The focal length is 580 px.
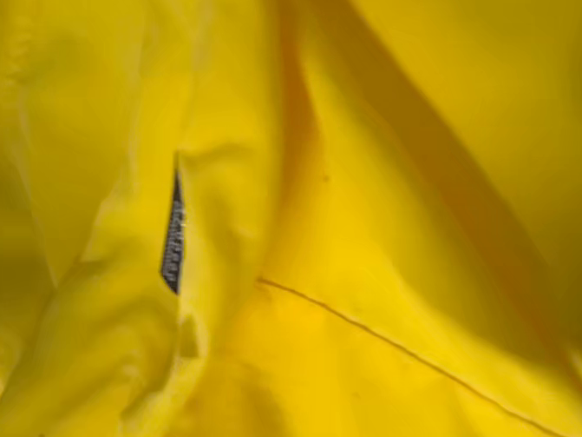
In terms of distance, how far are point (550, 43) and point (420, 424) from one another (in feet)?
0.283

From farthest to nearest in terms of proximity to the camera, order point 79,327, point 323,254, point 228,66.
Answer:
point 79,327 → point 323,254 → point 228,66

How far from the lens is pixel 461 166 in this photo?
0.137 meters

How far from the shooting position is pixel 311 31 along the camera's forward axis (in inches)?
5.27

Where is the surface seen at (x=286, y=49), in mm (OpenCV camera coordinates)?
(-1, -35, 133)

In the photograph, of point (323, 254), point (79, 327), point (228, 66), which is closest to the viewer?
point (228, 66)

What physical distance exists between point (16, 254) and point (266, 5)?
0.144m

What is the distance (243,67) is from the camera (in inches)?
4.91

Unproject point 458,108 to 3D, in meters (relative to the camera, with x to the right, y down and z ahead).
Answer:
(0.038, -0.023, 0.138)

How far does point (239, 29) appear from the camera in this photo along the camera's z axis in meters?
0.124

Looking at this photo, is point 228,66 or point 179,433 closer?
point 228,66

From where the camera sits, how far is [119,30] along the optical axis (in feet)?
0.592

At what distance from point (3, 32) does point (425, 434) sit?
187mm

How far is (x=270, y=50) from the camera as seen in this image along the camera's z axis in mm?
126

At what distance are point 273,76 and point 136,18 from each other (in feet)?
0.232

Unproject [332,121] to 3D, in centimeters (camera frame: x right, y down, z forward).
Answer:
(0.9, -2.0, 13.2)

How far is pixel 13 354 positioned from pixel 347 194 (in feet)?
0.519

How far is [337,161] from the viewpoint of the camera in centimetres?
13.3

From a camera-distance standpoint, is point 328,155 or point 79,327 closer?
point 328,155

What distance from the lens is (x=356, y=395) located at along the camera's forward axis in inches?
5.84

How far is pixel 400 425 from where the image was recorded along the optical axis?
5.65 inches
